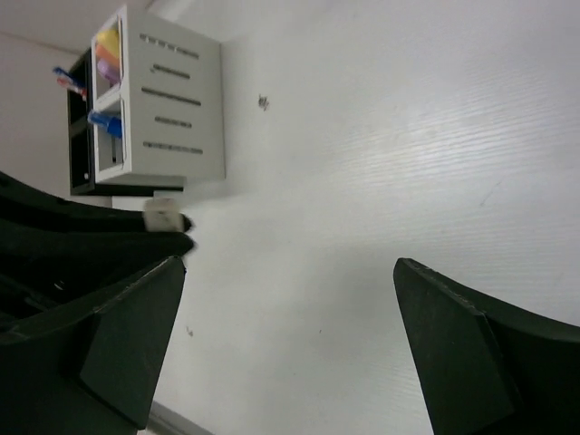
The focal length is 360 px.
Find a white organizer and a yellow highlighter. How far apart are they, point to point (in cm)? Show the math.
White organizer: pixel (173, 109), depth ≈ 42.5 cm
Yellow highlighter: pixel (110, 41), depth ≈ 40.7 cm
Difference in the image plane ≈ 10.0 cm
Depth difference = 42.5 - 40.7 = 1.8 cm
Total distance = √(difference in the image plane² + depth difference²) = √(10.0² + 1.8²) = 10.2 cm
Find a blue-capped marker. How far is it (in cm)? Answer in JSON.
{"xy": [104, 122], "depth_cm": 43.4}
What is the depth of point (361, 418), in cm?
33.6
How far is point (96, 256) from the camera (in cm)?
20.6
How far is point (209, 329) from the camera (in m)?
0.506
